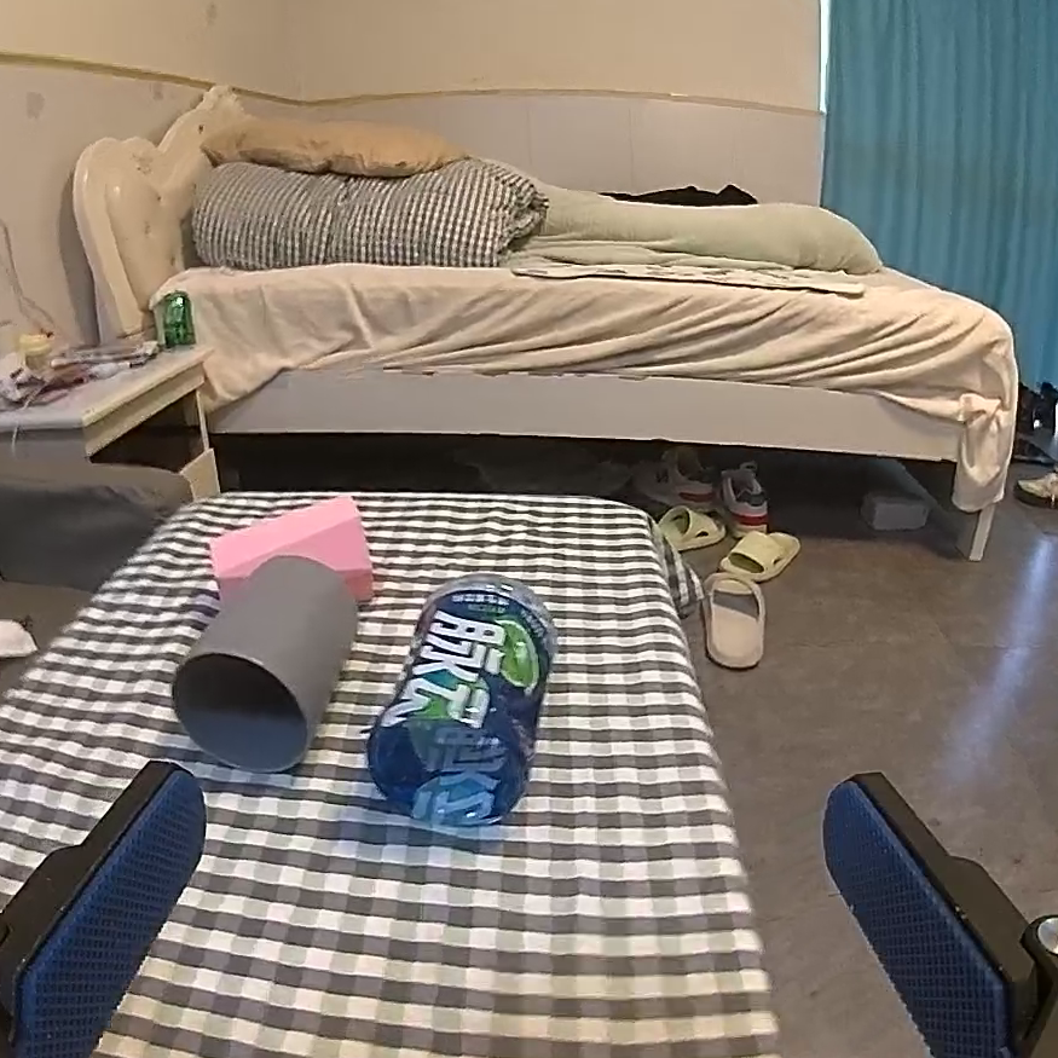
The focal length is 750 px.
1. Would the blue lime-drink bottle near (455, 734) need a longer hook than the pink block near (327, 532) to pull it in to the camera?
No
2. If a point cloud filter discards everything beyond a cutoff distance, which of the pink block near (327, 532) or the blue lime-drink bottle near (455, 734) could survive while the other is cut?
The blue lime-drink bottle
3. If the pink block near (327, 532) is the target, which direction of camera turn would correct the aim, left or right?
Left
